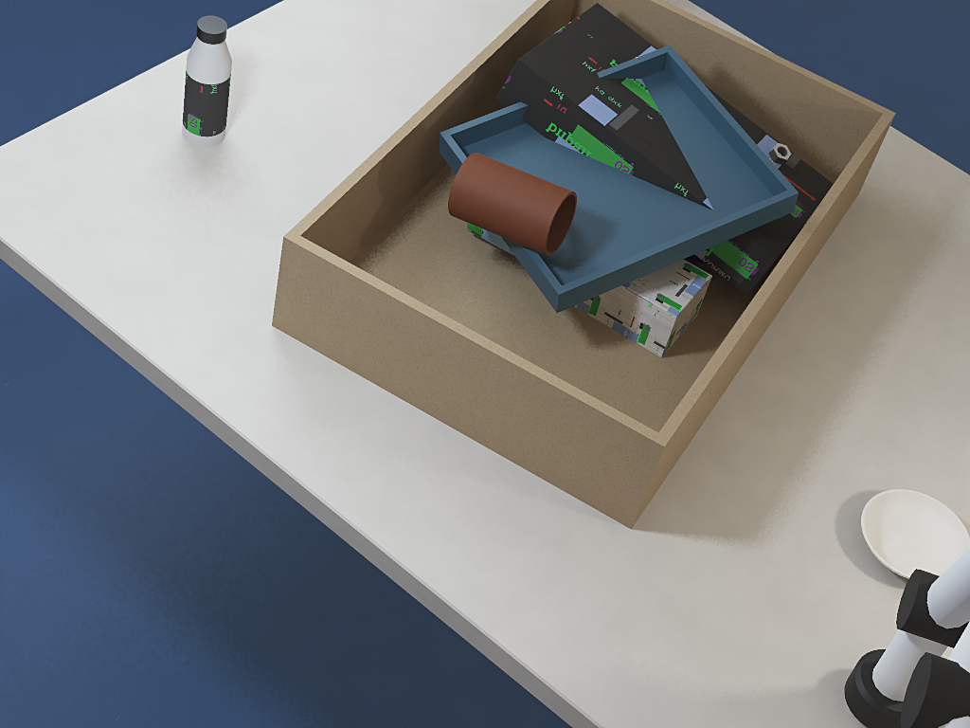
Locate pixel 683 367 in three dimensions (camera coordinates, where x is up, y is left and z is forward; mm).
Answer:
(-3, -199, 1730)

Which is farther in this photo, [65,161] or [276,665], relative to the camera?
[276,665]

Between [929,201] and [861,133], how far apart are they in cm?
14.1

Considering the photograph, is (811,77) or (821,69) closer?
(811,77)

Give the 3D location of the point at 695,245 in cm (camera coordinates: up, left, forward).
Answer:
(11.6, -20.7, 169.5)

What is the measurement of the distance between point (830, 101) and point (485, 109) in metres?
0.38

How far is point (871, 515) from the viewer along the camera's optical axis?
1.63 metres

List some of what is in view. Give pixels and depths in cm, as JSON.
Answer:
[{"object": "mug", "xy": [511, 204], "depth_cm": 163.4}, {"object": "bottle", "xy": [207, 84], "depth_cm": 176.3}]

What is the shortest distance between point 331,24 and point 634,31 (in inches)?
14.18

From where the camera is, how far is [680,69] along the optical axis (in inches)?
71.78

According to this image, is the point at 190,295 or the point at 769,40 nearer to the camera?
the point at 190,295

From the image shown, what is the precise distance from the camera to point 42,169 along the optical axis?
1758 millimetres

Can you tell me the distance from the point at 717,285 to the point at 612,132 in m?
0.20

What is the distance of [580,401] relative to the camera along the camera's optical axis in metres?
1.51

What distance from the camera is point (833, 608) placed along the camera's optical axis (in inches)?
61.50

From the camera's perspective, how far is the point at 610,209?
173.3cm

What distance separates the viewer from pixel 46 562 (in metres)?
2.21

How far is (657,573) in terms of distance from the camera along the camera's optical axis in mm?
1553
